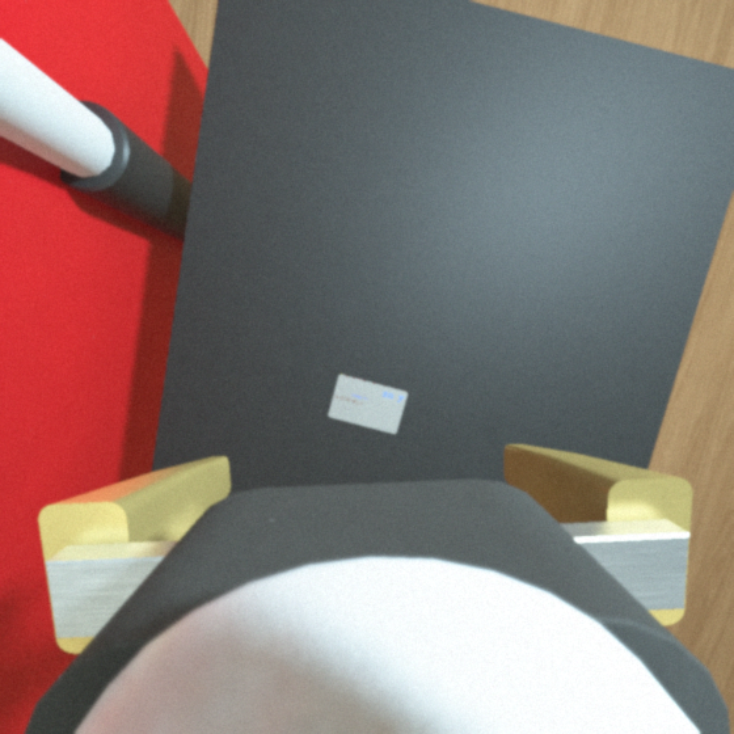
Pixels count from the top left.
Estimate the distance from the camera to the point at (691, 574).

around 134.7 cm

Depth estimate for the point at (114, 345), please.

around 48.4 cm

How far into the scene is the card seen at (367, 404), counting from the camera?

around 40.9 cm

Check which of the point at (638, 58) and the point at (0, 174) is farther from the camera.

the point at (638, 58)

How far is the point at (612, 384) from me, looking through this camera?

around 41.5 cm

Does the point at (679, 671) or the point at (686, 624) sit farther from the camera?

the point at (686, 624)

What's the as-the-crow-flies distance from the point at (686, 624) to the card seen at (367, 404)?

around 190.0 cm

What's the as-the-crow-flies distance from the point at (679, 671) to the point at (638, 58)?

around 57.2 cm

